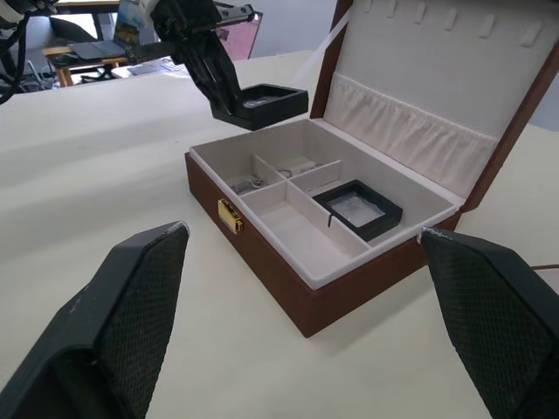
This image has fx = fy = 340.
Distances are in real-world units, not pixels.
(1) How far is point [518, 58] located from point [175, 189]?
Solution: 35.0 cm.
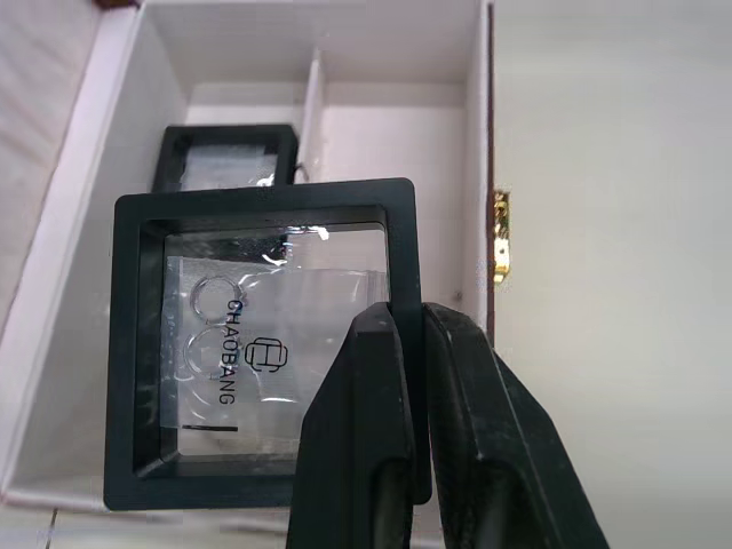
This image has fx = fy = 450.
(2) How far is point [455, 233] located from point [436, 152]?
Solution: 4.4 cm.
